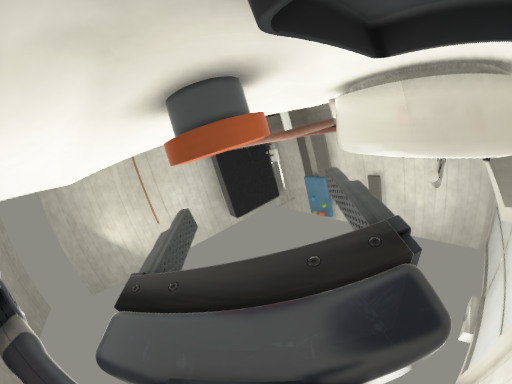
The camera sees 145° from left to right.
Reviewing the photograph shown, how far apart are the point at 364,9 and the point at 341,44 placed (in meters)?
0.033

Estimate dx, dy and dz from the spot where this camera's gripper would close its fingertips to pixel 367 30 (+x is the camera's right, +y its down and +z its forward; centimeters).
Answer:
(5.8, -9.2, -8.4)

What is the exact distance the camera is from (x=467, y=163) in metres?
1.326

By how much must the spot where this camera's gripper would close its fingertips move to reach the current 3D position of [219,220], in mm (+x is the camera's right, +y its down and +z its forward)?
(-790, 610, 4147)

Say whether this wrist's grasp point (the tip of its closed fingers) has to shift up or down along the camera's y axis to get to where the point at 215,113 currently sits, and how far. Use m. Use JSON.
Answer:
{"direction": "up", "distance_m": 0.065}

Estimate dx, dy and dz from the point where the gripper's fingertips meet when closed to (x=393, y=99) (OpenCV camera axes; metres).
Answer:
(0.201, -0.142, 0.072)

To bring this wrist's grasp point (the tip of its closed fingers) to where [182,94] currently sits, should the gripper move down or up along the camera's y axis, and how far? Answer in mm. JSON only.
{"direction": "up", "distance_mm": 81}

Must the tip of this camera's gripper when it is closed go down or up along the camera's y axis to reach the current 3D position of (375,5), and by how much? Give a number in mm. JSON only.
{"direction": "up", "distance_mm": 90}

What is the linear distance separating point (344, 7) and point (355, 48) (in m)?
0.021

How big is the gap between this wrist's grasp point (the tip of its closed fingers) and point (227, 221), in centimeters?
435.1

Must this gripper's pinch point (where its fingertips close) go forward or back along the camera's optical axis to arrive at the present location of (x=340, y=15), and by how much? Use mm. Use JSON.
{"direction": "back", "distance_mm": 98}

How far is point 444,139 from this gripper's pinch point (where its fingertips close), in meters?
0.263

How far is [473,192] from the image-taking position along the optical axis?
1.334 meters

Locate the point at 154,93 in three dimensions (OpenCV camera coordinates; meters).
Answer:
(-0.072, -0.070, 0.120)

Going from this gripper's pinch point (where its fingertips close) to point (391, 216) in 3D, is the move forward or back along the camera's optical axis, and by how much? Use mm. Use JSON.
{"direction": "back", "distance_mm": 78}

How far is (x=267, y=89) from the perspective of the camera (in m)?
0.241

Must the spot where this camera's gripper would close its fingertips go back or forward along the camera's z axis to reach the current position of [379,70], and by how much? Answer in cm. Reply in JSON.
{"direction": "forward", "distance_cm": 6.2}

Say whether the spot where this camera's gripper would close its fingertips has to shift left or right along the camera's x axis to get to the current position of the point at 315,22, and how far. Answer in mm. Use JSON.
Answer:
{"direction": "right", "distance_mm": 19}

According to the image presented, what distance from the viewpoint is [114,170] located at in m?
3.028

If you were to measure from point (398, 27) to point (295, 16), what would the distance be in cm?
7.0
